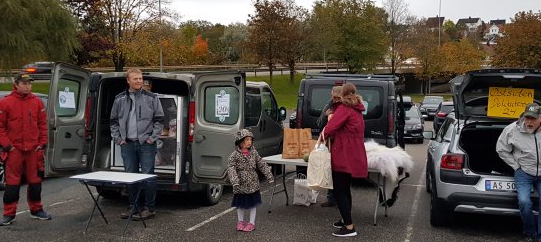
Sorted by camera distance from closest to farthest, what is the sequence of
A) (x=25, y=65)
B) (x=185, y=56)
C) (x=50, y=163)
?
(x=50, y=163)
(x=25, y=65)
(x=185, y=56)

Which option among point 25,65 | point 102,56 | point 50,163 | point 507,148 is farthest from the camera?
point 102,56

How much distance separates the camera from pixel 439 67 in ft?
182

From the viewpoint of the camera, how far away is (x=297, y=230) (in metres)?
6.31

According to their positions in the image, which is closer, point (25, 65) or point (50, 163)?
point (50, 163)

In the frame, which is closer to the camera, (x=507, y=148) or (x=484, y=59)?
(x=507, y=148)

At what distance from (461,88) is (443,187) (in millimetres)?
1914

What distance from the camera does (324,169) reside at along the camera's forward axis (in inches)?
236

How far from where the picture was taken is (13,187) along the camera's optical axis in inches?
254

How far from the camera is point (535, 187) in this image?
18.2 feet

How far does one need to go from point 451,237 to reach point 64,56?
2799cm

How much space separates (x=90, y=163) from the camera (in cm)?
743

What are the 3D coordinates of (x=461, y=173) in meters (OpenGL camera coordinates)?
(2.18, -0.60, -5.87)

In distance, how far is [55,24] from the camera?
96.3 ft

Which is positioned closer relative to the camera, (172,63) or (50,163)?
(50,163)

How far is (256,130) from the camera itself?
847cm

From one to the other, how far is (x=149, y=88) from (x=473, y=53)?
188ft

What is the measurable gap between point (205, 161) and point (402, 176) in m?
2.59

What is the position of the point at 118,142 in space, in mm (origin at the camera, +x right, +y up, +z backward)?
(-1917, -270, -6739)

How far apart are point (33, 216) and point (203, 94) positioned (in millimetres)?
2631

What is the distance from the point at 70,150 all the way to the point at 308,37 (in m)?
38.2

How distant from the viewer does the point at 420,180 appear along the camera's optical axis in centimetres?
1025

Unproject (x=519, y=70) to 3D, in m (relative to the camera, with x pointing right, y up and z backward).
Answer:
(3.34, 0.68, -6.84)
